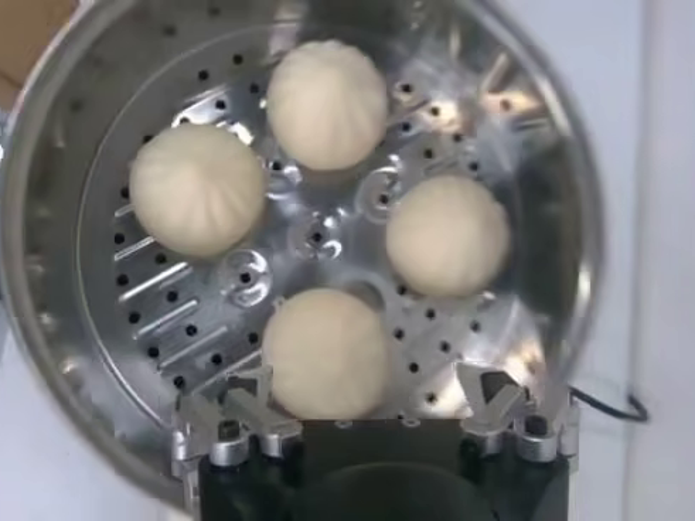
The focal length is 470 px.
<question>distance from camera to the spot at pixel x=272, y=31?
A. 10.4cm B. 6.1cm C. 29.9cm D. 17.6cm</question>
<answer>C</answer>
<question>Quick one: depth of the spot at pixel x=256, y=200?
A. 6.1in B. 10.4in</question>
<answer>B</answer>
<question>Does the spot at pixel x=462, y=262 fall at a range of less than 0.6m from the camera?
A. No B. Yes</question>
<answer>B</answer>
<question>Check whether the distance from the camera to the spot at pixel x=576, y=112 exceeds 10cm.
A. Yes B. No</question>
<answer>A</answer>
